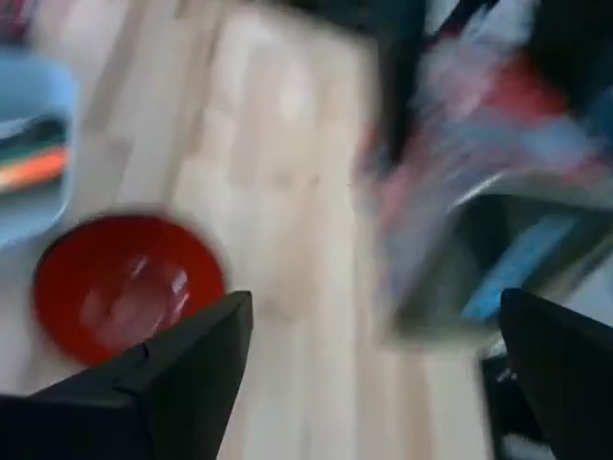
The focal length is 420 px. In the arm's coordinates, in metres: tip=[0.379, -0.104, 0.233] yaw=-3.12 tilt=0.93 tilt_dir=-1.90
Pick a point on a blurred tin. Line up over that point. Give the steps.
Blurred tin: at (489, 192)
Where the gripper would land: (221, 405)
Offset right in the image: about 0.007 m
Offset up in the image: about 0.015 m
Image right, in the arm's axes = (cos(yaw), sin(yaw)) = (cos(-3.12), sin(-3.12)) = (-1.000, -0.022)
Image up, in the arm's axes = (-sin(yaw), cos(yaw)) = (0.022, -1.000)
Move = offset right * image right + offset up * image up = 0.007 * (-1.000, -0.022) + 0.015 * (0.022, -1.000) = (-0.007, -0.015) m
Goal = tip + move = (0.379, -0.104) + (-0.007, -0.015) = (0.372, -0.119) m
Length of the move = sqrt((-0.007)^2 + (-0.015)^2) = 0.017 m
Lined up before moving (within 0.02 m)? 0.017 < 0.02, so yes
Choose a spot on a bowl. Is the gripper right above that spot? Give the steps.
Bowl: at (127, 288)
Where the gripper would land: (221, 405)
Offset right in the image: about -0.079 m
Offset up in the image: about 0.070 m
Image right, in the arm's axes = (cos(yaw), sin(yaw)) = (cos(-3.12), sin(-3.12)) = (-1.000, -0.022)
Image up, in the arm's axes = (-sin(yaw), cos(yaw)) = (0.022, -1.000)
Move = offset right * image right + offset up * image up = -0.079 * (-1.000, -0.022) + 0.070 * (0.022, -1.000) = (0.081, -0.068) m
Goal = tip + move = (0.379, -0.104) + (0.081, -0.068) = (0.460, -0.172) m
Length of the move = sqrt(0.081^2 + (-0.068)^2) = 0.106 m
Lined up (within 0.02 m)? 0.106 >= 0.02, so no
